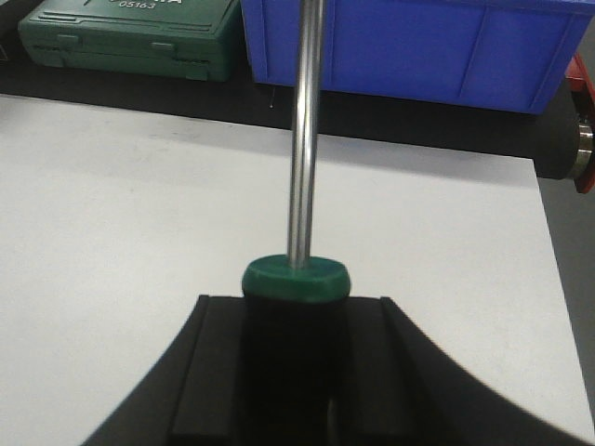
Which is nearest the camera out of the point at (566, 429) and the point at (511, 80)?
Answer:
the point at (566, 429)
Find the depth of the point at (340, 73). Give it in cm. Roughly is fine.
Answer:
69 centimetres
How far away does the point at (487, 306) sit from the point where this was shot? Give it in cm. Roughly is fine.
Answer:
50 centimetres
camera-to-point at (376, 51) minus camera-to-point at (71, 308)? Give it in cm. Roughly is fine.
Answer:
15 centimetres
If I'm looking through this camera, how far away is the point at (288, 19)? Give it in cm. Roughly is fine.
Answer:
65 centimetres
How far do you reckon the point at (71, 308) is from the point at (566, 429)? Give it in cm. Roughly is fine.
Answer:
50 centimetres
What's the 3D distance the point at (288, 19) to the point at (511, 80)? Give it in cm. Roughly is fine.
Answer:
32 centimetres
